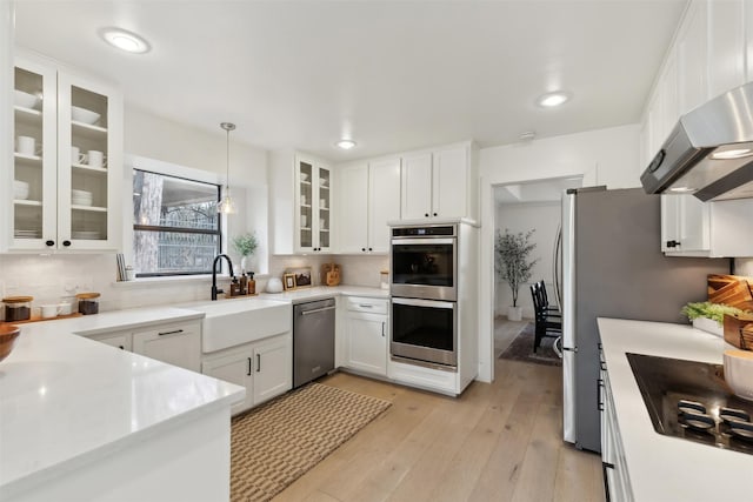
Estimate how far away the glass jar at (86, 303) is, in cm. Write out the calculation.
Edges: (75, 296), (100, 296)
Physical size ≈ 17.0 cm
Size in pixels = 100 − 75 = 25 px
Focal length ≈ 340 px
Depth = focal length × physical size ÷ size in pixels = 340 × 17.0 ÷ 25 = 231.2 cm
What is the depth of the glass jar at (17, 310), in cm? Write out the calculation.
Edges: (1, 301), (32, 301)
Physical size ≈ 18.6 cm
Size in pixels = 32 − 1 = 31 px
Depth = focal length × physical size ÷ size in pixels = 340 × 18.6 ÷ 31 = 204.0 cm
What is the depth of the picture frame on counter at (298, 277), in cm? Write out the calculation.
Edges: (283, 277), (311, 277)
Physical size ≈ 34.6 cm
Size in pixels = 311 − 283 = 28 px
Depth = focal length × physical size ÷ size in pixels = 340 × 34.6 ÷ 28 = 420.1 cm
